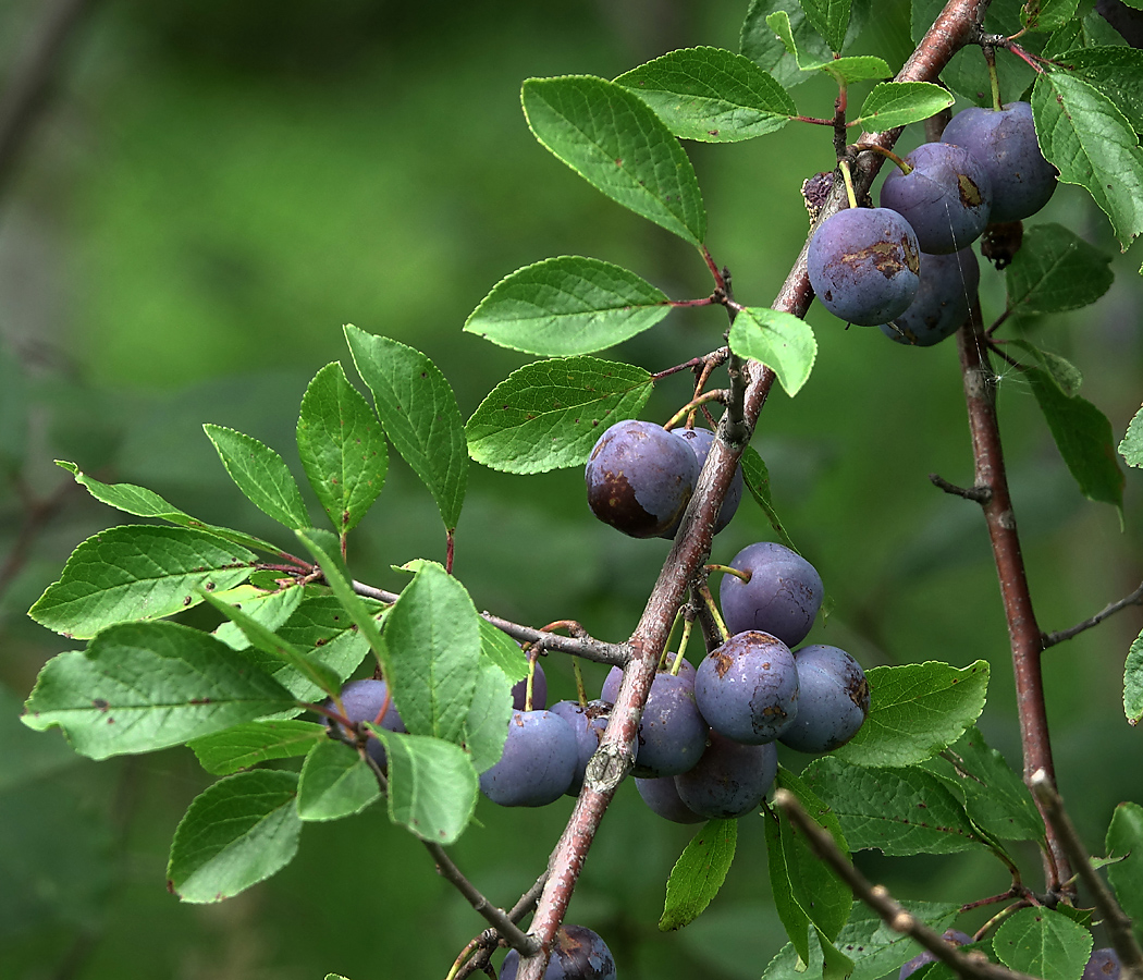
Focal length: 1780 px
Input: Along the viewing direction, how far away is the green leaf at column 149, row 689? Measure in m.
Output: 0.255 m, roughly.
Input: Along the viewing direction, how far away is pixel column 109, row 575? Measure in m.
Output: 0.292 m, roughly.
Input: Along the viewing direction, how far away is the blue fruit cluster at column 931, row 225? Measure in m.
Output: 0.312 m, roughly.
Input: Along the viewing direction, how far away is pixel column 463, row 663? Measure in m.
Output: 0.260 m, roughly.
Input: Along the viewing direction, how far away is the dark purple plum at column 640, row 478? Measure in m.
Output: 0.290 m, roughly.
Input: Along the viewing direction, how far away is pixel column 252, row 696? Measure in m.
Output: 0.260 m, roughly.
